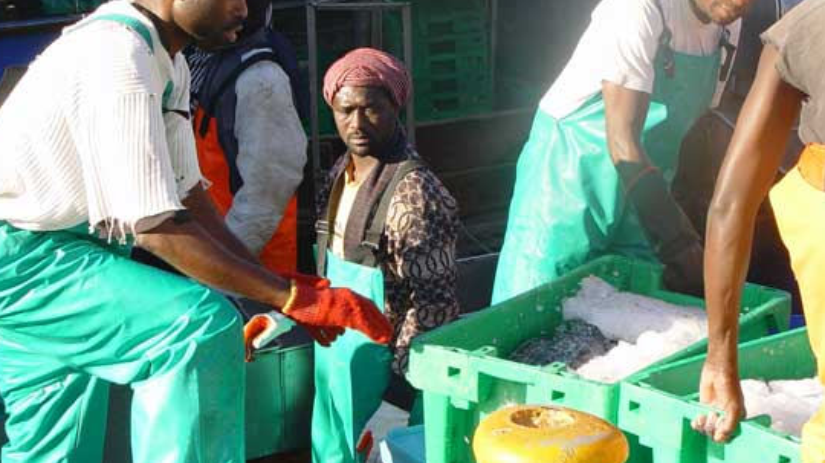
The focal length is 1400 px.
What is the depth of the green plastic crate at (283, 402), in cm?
439.1
